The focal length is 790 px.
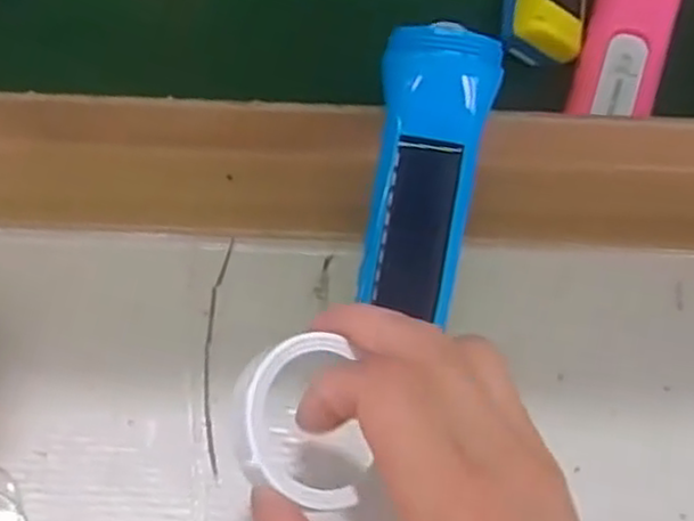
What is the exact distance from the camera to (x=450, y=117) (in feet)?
1.119

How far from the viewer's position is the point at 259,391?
0.795ft

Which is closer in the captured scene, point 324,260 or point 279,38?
point 324,260

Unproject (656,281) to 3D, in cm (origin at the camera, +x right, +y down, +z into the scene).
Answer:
(14.9, 0.9, 39.7)

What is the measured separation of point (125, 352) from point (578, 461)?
215 millimetres

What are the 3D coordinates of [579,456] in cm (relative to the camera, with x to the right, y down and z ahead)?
(10.5, 8.8, 37.7)

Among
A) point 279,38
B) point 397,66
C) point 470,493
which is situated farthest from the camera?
point 279,38

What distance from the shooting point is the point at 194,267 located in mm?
390

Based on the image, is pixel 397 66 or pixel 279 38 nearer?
pixel 397 66

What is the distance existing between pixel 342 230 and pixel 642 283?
0.482ft

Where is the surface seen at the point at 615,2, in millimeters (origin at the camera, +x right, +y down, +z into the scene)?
(142, -138, 424)

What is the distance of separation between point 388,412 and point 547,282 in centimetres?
19.7

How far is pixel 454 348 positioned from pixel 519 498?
0.158ft

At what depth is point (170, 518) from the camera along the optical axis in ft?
1.174

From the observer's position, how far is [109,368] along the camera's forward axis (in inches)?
14.63

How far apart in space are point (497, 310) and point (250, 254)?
0.403 ft

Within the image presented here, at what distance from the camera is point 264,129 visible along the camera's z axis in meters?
0.377

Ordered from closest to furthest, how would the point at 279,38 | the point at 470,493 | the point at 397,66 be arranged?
1. the point at 470,493
2. the point at 397,66
3. the point at 279,38

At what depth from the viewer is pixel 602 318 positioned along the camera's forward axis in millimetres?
391

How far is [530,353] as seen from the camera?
386mm

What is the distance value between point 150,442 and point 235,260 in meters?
0.094

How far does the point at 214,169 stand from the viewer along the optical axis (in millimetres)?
397
